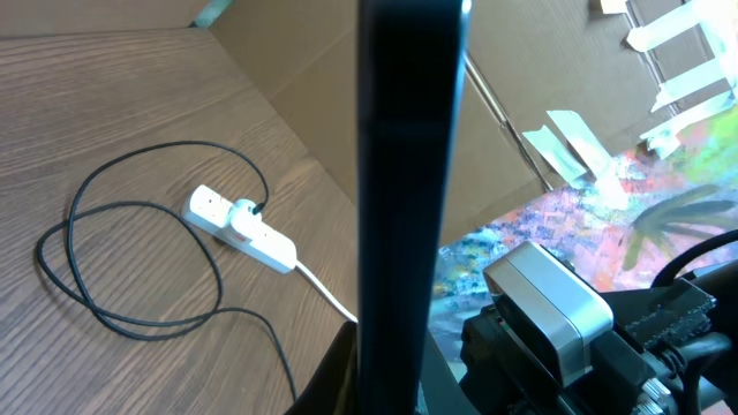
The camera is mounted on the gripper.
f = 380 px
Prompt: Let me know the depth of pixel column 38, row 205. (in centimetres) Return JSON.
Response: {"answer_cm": 39.7}

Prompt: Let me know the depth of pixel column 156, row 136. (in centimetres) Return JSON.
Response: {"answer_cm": 57.8}

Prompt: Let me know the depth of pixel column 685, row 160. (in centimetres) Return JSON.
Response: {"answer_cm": 87.7}

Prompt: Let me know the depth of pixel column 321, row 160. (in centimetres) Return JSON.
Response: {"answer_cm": 99.1}

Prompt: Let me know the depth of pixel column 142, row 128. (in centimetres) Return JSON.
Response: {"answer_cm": 56.6}

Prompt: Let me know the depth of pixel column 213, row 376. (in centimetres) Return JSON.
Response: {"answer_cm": 45.9}

